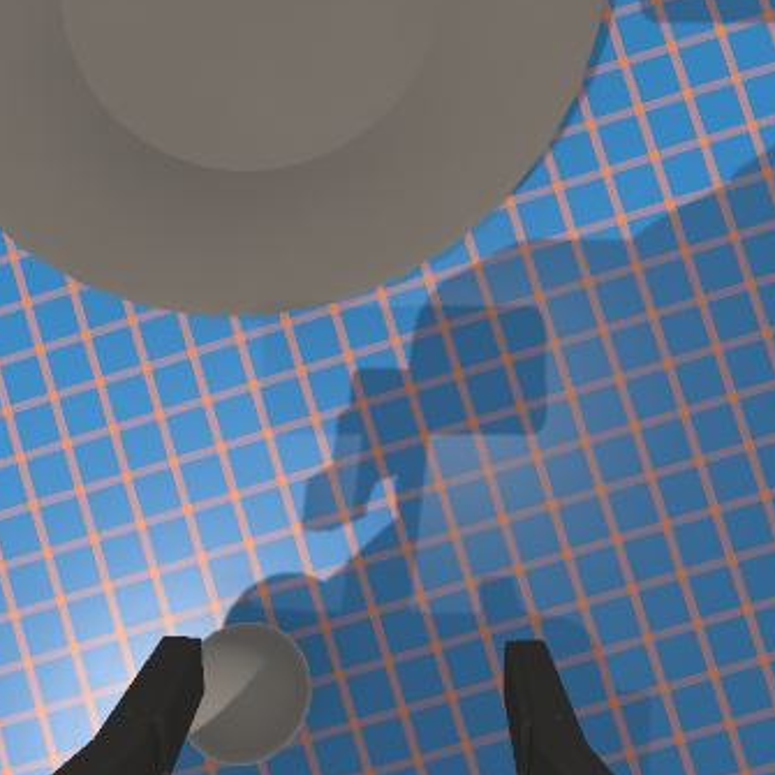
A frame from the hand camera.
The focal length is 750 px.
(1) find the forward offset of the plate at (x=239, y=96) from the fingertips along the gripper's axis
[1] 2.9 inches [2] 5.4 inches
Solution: [1]
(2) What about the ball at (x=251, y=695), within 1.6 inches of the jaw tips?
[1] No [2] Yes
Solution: [2]
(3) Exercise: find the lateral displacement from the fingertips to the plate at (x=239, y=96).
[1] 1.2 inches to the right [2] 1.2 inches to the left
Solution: [2]
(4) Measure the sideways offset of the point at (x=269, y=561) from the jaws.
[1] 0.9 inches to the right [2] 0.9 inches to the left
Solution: [2]
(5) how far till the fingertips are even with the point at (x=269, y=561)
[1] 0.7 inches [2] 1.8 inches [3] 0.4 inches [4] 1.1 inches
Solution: [2]
